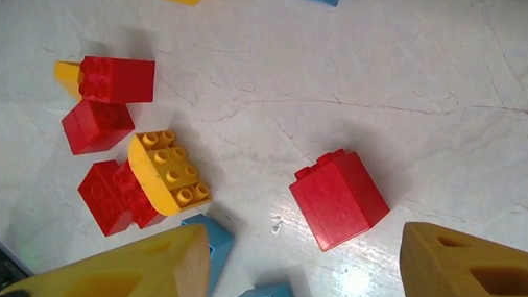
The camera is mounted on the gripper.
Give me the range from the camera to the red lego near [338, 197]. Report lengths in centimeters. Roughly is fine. 21 cm from the camera.
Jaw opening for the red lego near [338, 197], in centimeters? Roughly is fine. I'd say 4 cm.
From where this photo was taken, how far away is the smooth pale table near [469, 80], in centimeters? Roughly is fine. Its depth is about 21 cm.
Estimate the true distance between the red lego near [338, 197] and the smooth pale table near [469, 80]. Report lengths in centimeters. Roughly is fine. Roughly 9 cm.
